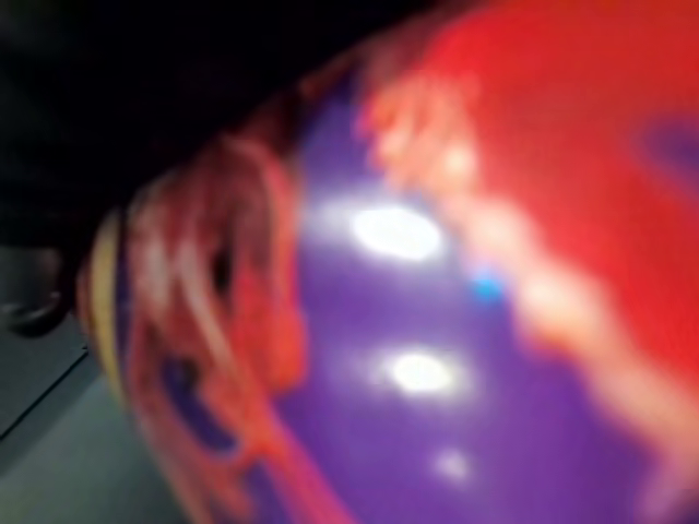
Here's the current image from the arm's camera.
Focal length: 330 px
<question>Let me know the depth of the chips bag at pixel [459, 307]. Tell me briefly.</question>
<answer>The chips bag at pixel [459, 307] is at a depth of 39 mm.</answer>
<question>distance camera the spot at [565, 260]
Tell me briefly.</question>
<answer>Seen from the camera, the spot at [565, 260] lies at a depth of 36 mm.</answer>
<question>Camera distance of the spot at [563, 245]? Tell me briefly.</question>
<answer>From the lens, the spot at [563, 245] is about 36 mm away.</answer>
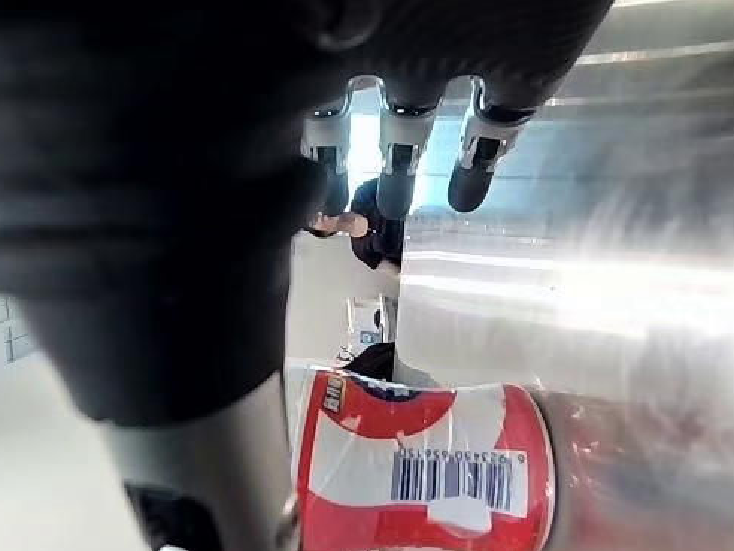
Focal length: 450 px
<question>Let me know the depth of the gum tub at pixel [428, 469]. Tell me briefly.</question>
<answer>The gum tub at pixel [428, 469] is at a depth of 180 mm.</answer>
<question>distance camera the spot at [675, 148]
Tell me briefly.</question>
<answer>Seen from the camera, the spot at [675, 148] lies at a depth of 145 mm.</answer>
<question>Camera distance of the spot at [688, 105]? Tell me briefly.</question>
<answer>From the lens, the spot at [688, 105] is about 141 mm away.</answer>
